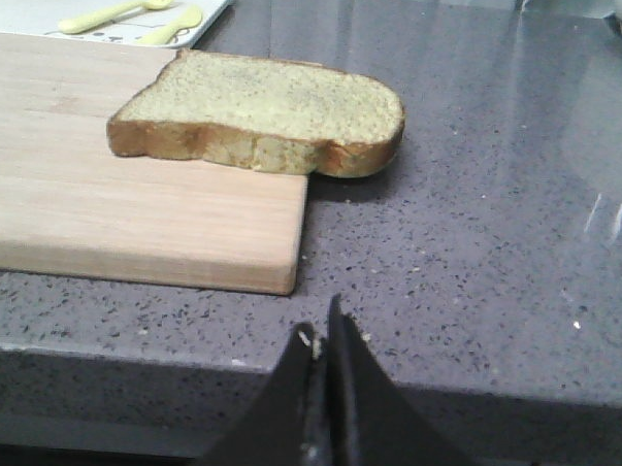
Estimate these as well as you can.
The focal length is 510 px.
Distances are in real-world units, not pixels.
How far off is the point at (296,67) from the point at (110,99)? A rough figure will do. ~11 centimetres
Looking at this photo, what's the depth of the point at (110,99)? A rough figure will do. ~30 centimetres
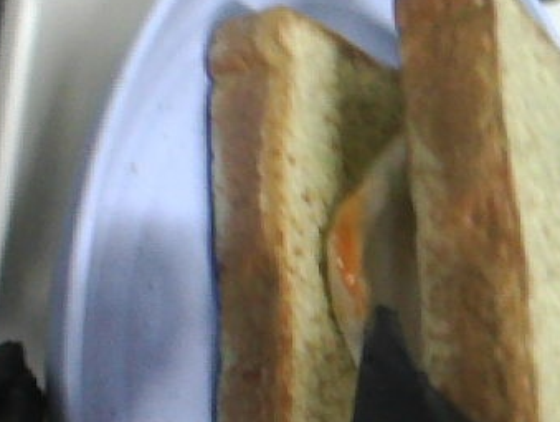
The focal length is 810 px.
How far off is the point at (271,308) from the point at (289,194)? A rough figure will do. ~2 centimetres
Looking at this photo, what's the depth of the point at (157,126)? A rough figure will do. ~16 centimetres
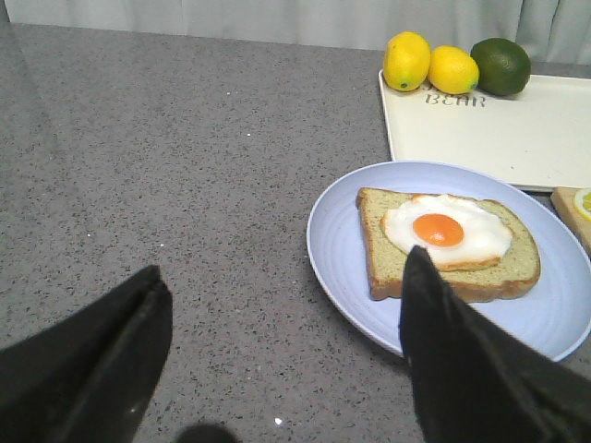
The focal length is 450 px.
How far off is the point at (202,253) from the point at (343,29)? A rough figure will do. ~49 centimetres
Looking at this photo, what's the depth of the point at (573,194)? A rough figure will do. ~45 centimetres
